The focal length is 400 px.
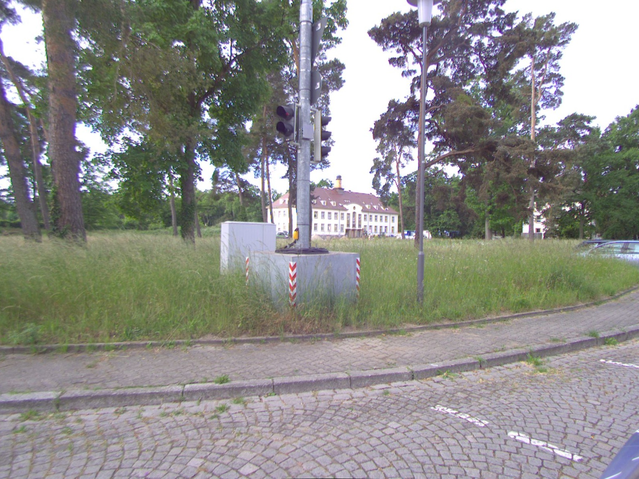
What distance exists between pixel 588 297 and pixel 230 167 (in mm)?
17147

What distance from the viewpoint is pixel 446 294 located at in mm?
7169

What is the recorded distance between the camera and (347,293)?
255 inches

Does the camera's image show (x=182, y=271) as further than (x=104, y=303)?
Yes

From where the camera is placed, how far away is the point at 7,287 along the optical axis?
17.9 ft

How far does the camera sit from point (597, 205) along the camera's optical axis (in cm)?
6351

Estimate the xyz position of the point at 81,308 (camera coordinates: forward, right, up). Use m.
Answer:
(5.50, -3.23, -0.90)

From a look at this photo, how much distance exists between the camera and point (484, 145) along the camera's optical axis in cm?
1831

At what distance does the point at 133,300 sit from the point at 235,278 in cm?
145

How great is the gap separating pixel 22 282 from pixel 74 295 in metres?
0.64

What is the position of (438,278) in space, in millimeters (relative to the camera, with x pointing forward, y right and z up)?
(8356, 2530, -803)

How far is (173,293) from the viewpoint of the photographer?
5.88 meters

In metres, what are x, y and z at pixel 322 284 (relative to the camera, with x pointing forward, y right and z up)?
(5.86, 0.04, -0.63)

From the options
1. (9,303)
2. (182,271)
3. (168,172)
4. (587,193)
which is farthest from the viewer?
(587,193)

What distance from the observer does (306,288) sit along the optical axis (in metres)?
5.81

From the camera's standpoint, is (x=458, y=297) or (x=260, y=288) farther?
(x=458, y=297)

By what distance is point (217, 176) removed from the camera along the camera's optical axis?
5687 cm

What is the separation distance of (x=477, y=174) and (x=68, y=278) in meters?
19.1

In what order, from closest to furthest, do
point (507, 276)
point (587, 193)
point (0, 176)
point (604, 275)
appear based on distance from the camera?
point (507, 276)
point (604, 275)
point (587, 193)
point (0, 176)

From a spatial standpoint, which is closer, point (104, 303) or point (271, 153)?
point (104, 303)

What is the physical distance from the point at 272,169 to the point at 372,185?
2037cm

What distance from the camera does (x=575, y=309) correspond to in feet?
25.5

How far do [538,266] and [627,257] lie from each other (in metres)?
5.83
